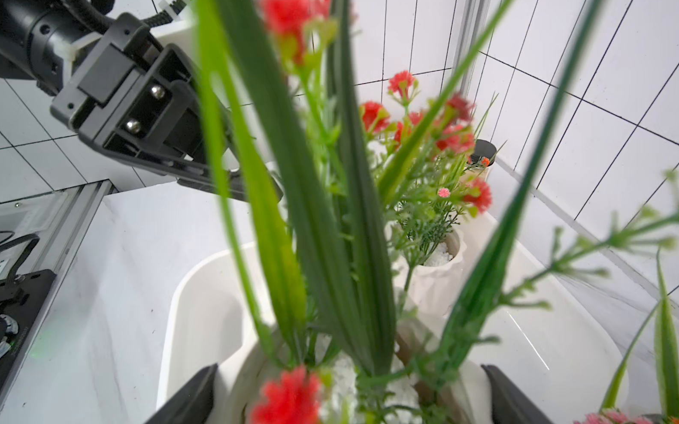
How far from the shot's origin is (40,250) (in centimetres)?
43.9

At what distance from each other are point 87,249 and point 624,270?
0.745 m

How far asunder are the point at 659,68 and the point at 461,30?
1.099 feet

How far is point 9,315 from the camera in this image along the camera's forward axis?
1.149 ft

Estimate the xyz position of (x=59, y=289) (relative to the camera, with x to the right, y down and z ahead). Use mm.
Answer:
(-367, 95, 388)

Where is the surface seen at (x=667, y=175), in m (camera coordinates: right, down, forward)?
(0.376, -0.039, 0.318)

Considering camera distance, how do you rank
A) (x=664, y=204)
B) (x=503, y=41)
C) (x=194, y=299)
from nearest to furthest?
(x=194, y=299)
(x=664, y=204)
(x=503, y=41)

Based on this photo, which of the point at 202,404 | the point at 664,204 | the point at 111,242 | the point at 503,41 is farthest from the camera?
the point at 503,41

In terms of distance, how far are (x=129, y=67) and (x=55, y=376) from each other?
334 millimetres

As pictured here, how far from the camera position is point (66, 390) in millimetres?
296

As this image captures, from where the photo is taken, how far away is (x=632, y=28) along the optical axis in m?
0.327

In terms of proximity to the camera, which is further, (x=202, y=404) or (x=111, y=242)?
(x=111, y=242)

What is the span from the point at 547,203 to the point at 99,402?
0.618 meters

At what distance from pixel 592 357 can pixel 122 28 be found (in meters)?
0.384

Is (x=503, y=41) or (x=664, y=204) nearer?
(x=664, y=204)

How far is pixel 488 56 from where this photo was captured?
1.783ft

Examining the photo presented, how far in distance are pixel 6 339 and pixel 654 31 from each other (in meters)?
0.778

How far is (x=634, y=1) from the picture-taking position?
321 millimetres

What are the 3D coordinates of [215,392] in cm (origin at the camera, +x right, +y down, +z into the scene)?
(-3.4, 4.7, 8.0)

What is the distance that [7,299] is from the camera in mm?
359

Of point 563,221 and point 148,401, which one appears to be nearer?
point 148,401

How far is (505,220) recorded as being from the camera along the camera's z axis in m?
0.067

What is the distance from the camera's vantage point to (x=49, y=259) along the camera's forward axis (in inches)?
16.78
